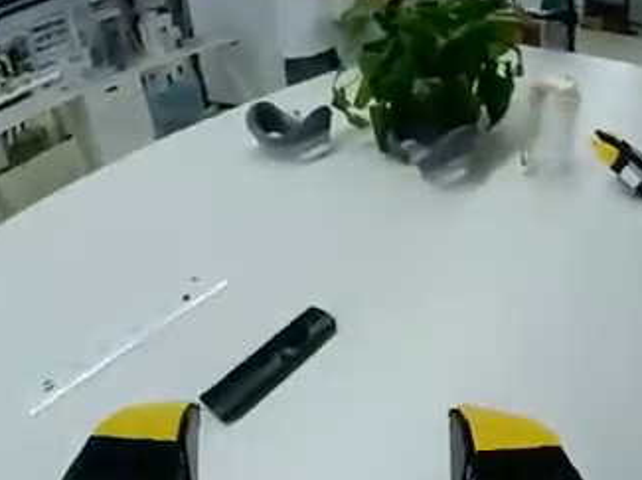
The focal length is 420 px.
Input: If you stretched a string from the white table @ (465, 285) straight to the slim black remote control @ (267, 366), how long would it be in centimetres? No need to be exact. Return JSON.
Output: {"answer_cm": 22}
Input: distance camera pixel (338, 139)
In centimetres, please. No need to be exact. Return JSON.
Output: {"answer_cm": 78}
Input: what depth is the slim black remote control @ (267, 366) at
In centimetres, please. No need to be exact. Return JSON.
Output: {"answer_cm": 37}
